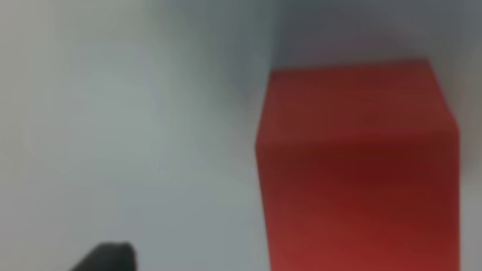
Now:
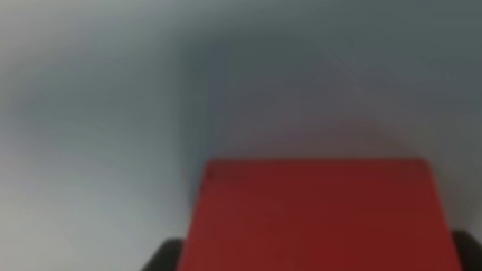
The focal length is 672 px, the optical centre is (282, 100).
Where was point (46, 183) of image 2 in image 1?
[145, 114]
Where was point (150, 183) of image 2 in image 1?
[219, 112]
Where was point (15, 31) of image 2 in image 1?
[132, 0]
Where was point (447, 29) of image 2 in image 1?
out of view
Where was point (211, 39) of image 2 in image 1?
[266, 3]
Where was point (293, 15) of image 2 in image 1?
out of view
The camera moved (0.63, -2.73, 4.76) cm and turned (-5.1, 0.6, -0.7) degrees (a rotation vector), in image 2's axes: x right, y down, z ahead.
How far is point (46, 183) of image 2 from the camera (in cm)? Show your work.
Match in image 1: (145, 114)
Lens distortion: small
Corrected for the turn = (145, 114) rotated by (5.1, -0.6, 0.7) degrees = (138, 52)
Shift in y = 52 - 183 = -131 px
Pixels from centre = 52 - 100 = -48 px
Depth = (focal length * move down - pixels from centre * move ahead) / shift = (672 * (-2.73) - (-48) * 4.76) / (-131) = (-1834.56 - (-228.48)) / (-131) = -1606.08 / (-131) = 12.3 cm
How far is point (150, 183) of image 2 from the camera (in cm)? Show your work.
Match in image 1: (219, 112)
Lens distortion: small
Corrected for the turn = (219, 112) rotated by (5.1, -0.6, 0.7) degrees = (212, 51)
Shift in y = 51 - 183 = -132 px
Pixels from centre = 51 - 100 = -49 px
Depth = (focal length * move down - pixels from centre * move ahead) / shift = (672 * (-2.73) - (-49) * 4.76) / (-132) = (-1834.56 - (-233.24)) / (-132) = -1601.32 / (-132) = 12.1 cm
